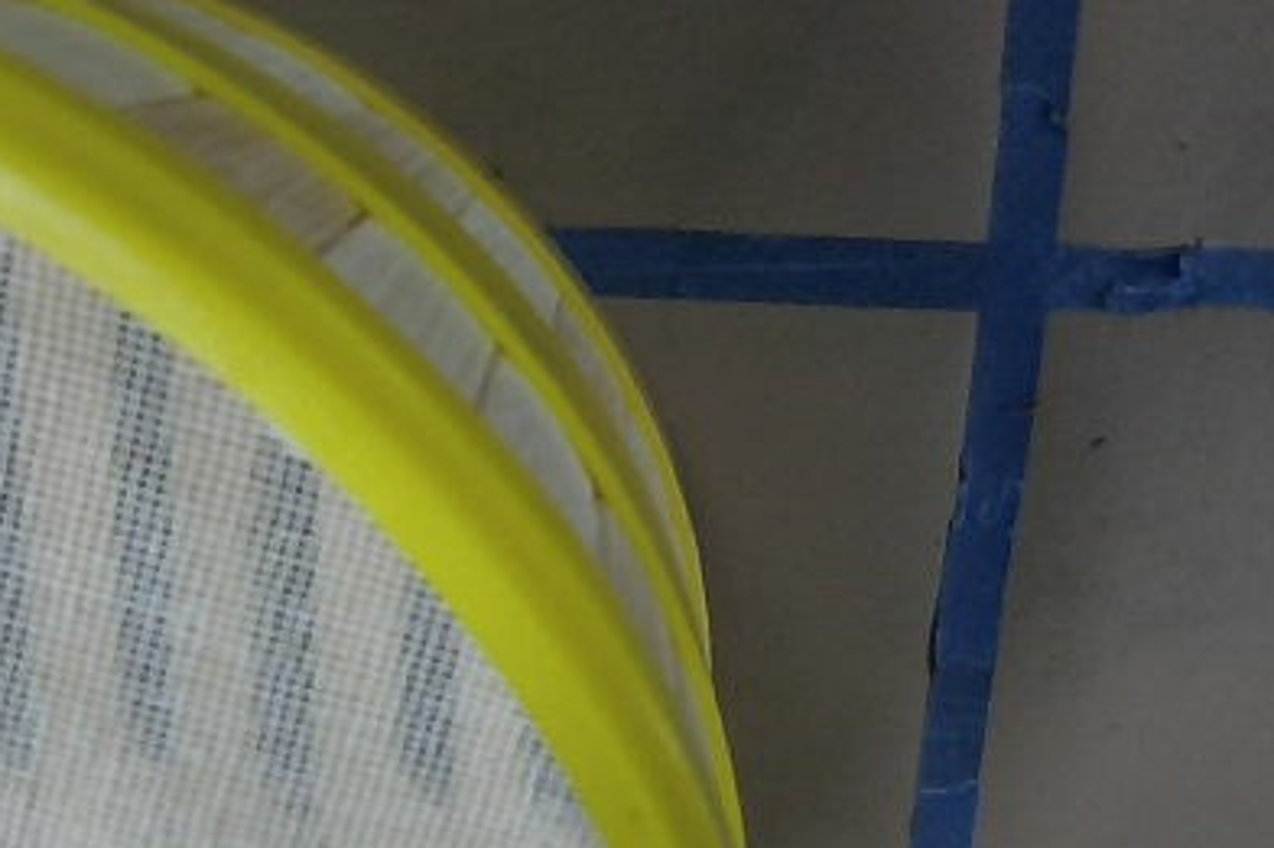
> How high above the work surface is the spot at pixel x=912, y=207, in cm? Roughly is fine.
0cm
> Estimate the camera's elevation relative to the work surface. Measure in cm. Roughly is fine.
22cm
